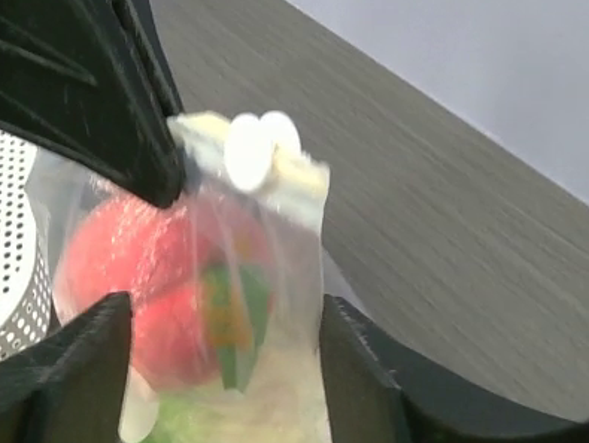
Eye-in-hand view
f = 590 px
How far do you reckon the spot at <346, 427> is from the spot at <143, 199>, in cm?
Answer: 8 centimetres.
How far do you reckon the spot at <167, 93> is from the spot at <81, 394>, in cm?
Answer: 9 centimetres.
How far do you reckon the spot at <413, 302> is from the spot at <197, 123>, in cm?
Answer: 30 centimetres.
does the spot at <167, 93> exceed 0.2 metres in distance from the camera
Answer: No.
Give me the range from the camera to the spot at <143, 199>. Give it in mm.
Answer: 155 millimetres.
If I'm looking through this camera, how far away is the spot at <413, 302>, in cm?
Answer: 42 centimetres.
